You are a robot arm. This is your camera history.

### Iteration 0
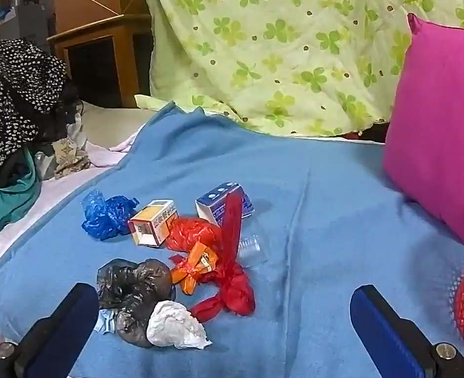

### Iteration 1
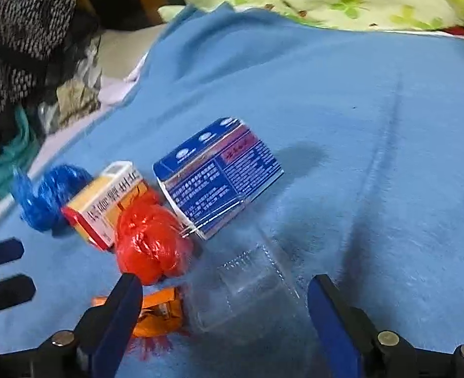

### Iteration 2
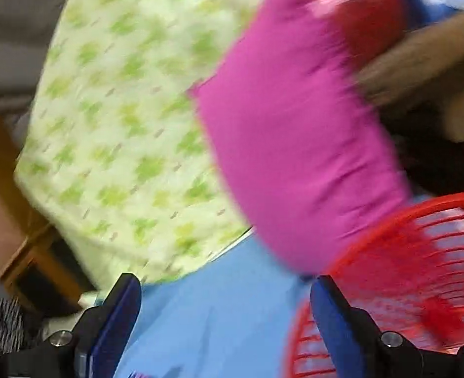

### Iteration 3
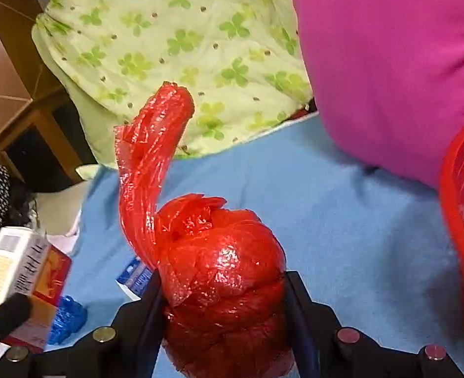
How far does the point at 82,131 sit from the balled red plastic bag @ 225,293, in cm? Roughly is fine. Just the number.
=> 130
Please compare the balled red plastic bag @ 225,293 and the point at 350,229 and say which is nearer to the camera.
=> balled red plastic bag @ 225,293
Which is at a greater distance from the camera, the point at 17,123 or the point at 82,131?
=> point at 82,131
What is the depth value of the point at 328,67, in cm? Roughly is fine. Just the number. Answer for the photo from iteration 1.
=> 40
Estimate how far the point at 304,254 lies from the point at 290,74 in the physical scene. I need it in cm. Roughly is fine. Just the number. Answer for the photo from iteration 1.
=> 31
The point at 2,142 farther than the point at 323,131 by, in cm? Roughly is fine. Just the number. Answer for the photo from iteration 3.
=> 38
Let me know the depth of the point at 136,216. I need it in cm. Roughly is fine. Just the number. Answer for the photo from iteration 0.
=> 49
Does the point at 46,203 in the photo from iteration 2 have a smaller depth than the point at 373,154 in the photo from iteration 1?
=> nope
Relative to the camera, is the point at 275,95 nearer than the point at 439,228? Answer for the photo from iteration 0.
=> nope
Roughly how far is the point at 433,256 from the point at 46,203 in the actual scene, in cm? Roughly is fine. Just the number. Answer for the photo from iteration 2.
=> 134
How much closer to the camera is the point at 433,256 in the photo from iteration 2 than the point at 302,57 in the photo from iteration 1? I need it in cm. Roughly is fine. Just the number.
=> 21
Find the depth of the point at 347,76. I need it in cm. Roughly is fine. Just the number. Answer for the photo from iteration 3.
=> 36
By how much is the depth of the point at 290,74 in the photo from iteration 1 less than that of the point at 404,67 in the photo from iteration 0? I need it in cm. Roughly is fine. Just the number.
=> 11
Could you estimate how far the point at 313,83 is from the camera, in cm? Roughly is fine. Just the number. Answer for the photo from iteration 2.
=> 24
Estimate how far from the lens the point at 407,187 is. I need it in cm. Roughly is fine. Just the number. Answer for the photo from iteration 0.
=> 54
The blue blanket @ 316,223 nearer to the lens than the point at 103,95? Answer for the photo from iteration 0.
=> yep
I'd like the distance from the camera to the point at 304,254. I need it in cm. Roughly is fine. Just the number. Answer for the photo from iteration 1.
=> 20
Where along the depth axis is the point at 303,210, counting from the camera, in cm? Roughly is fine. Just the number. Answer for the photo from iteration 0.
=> 54
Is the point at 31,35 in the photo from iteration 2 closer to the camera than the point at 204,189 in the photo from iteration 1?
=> nope
